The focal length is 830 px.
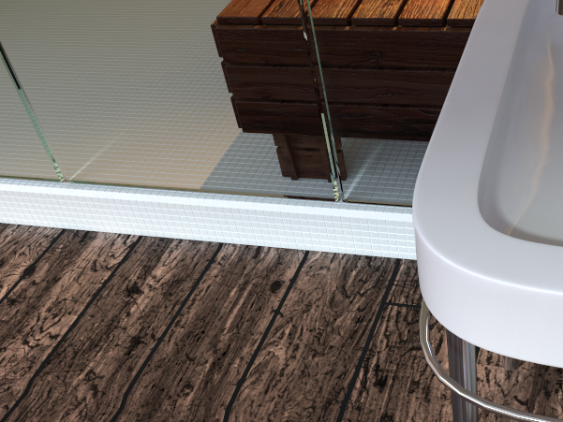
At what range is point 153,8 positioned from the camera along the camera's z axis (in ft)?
5.24

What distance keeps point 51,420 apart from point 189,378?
27 centimetres

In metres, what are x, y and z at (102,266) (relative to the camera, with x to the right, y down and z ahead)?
(-0.41, 0.13, 1.97)

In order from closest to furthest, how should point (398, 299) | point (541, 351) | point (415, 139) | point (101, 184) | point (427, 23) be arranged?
point (541, 351)
point (427, 23)
point (415, 139)
point (398, 299)
point (101, 184)

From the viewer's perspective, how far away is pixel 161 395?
5.31 feet

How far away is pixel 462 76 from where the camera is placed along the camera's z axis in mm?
837

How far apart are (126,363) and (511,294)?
124 cm

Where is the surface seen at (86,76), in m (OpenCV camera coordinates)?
(-0.40, -0.28, 1.77)

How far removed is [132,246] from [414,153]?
2.46ft

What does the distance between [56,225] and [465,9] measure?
119 cm

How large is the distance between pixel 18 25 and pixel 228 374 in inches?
32.3

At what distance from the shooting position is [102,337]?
5.83 feet

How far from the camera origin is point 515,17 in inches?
36.7

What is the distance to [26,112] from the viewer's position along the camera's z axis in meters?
1.90

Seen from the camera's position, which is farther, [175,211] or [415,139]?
[175,211]

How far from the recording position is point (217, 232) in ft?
6.37

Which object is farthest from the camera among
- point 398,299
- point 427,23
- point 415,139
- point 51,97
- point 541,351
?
point 51,97

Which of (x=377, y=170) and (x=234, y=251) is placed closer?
(x=377, y=170)

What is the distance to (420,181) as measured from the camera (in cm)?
70

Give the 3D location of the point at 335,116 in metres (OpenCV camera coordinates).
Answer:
(0.11, -0.19, 1.63)

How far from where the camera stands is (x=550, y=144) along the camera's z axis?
2.69ft

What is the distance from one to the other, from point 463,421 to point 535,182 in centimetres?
30

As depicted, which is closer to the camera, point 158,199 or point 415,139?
point 415,139
